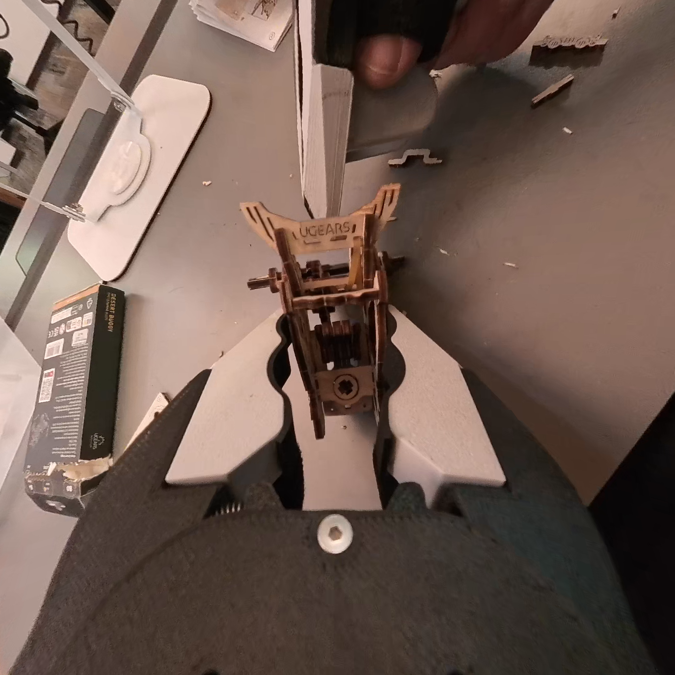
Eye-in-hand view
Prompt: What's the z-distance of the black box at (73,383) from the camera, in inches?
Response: 10.0 in

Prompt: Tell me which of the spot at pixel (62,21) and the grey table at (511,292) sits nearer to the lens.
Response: the grey table at (511,292)

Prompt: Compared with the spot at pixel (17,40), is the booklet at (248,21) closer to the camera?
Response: yes

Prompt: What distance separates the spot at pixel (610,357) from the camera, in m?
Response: 0.120 m

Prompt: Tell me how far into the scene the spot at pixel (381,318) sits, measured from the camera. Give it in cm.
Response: 11.7 cm

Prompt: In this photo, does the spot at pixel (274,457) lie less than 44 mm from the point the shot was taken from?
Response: no

